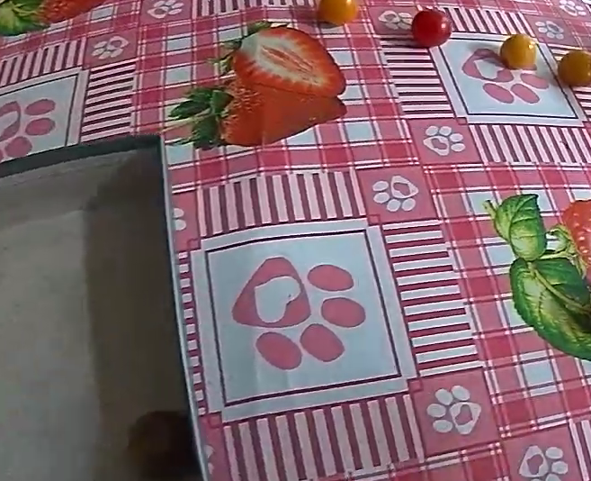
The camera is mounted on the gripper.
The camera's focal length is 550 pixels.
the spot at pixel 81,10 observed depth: 11.9 inches
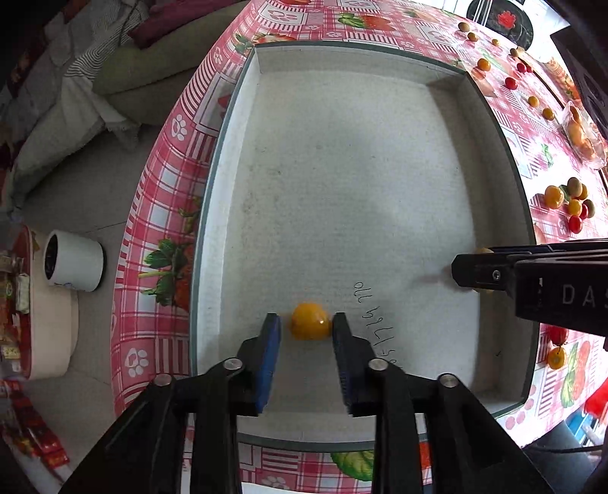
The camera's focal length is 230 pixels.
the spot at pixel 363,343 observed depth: 3.6 inches
